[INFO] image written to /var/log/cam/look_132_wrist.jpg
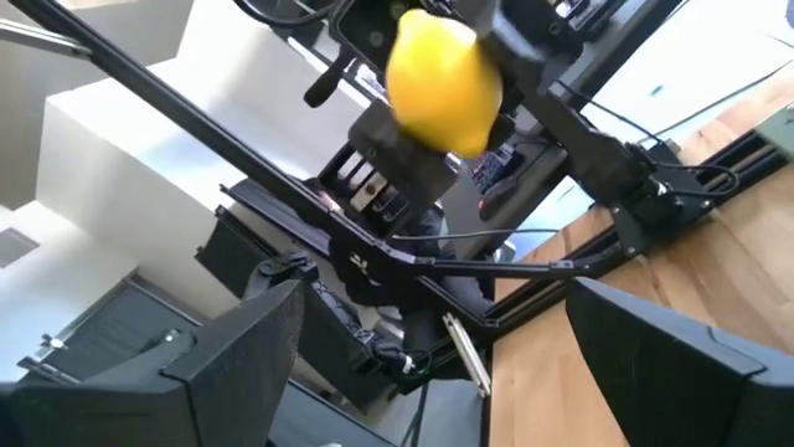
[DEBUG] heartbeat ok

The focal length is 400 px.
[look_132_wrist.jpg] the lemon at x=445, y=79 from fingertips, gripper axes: right by 0.4 cm, up by 5.4 cm and forward by 5.2 cm
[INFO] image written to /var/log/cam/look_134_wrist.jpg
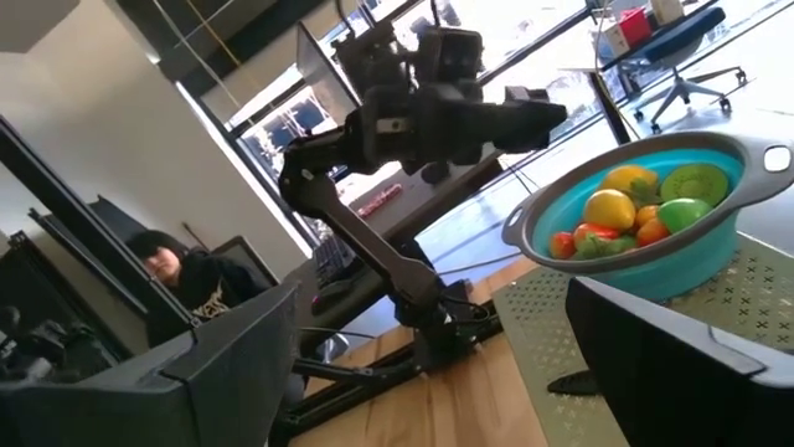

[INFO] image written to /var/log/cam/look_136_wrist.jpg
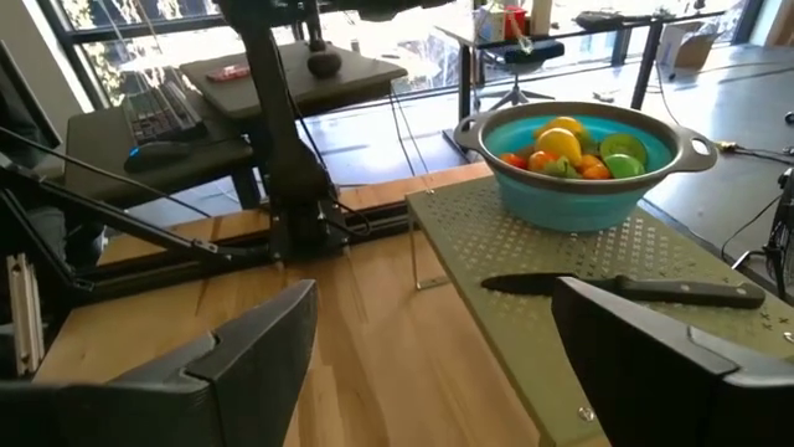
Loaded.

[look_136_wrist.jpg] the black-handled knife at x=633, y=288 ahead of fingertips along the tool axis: 19.3 cm
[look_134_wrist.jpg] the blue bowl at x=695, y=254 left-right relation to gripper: right
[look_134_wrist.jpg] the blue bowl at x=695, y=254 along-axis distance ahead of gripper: 17.5 cm
